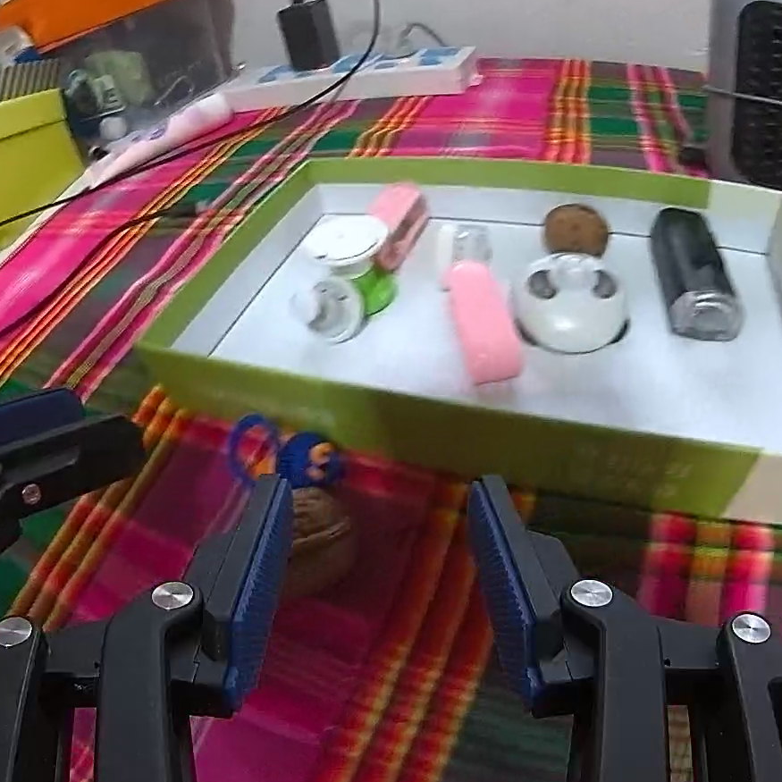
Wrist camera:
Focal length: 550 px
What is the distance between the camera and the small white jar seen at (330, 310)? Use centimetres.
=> 21.3 cm
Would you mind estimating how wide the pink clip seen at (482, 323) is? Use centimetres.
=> 2.0 cm
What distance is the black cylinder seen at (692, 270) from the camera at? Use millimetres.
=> 182 mm
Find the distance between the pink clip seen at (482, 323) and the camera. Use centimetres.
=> 18.1 cm
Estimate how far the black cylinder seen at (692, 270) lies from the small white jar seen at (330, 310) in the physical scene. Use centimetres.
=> 14.2 cm
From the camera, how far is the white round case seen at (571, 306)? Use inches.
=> 7.4 in
